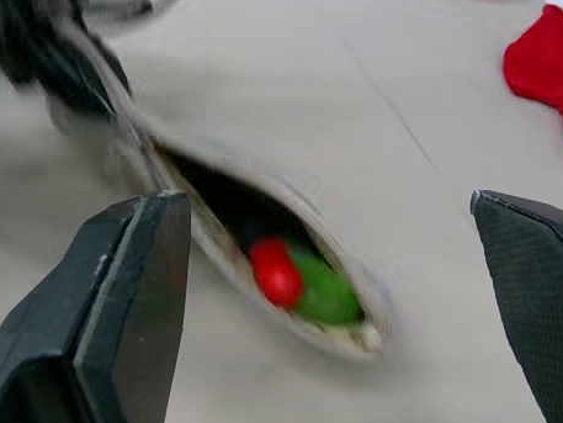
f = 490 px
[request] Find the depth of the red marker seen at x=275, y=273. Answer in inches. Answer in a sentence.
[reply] The red marker seen at x=275, y=273 sits 9 in from the camera.
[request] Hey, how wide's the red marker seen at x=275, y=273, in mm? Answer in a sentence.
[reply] From the image, the width of the red marker seen at x=275, y=273 is estimated at 20 mm.
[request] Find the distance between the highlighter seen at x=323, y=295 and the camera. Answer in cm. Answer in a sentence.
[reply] The camera sees the highlighter seen at x=323, y=295 at a depth of 24 cm.
